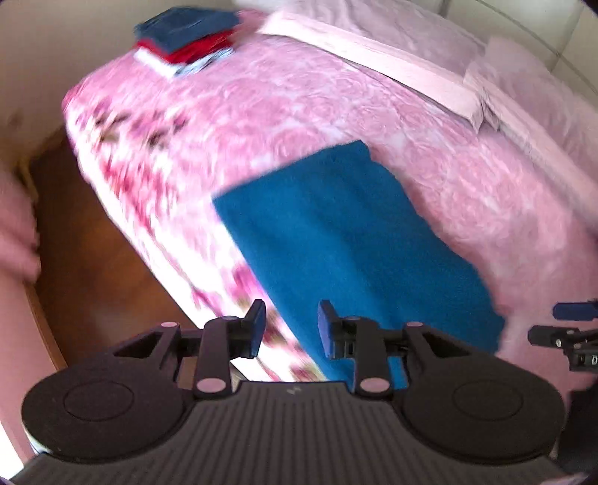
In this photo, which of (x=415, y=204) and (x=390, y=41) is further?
(x=390, y=41)

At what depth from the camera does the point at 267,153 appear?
523 mm

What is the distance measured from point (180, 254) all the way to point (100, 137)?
396mm

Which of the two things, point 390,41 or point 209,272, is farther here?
point 390,41

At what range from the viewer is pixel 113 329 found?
88.8cm

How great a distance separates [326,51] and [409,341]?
0.90 m

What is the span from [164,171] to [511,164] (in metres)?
0.86

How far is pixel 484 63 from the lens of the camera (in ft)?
1.74

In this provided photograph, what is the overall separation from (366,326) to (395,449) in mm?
57

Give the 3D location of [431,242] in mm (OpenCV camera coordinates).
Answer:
(214, 4, 402)

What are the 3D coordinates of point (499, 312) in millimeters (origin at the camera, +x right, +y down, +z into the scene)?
(384, 135, 411)

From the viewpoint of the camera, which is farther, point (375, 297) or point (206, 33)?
point (206, 33)

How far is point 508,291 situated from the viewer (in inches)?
16.99

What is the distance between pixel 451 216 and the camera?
19.68 inches

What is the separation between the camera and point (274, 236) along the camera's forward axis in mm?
391

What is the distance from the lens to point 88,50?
1.01 m

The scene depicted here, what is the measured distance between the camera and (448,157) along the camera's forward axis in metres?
0.57

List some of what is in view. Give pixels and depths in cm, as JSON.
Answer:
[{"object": "pink floral bedspread", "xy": [336, 112], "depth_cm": 60.2}, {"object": "teal fleece garment", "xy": [347, 238], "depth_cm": 38.1}]
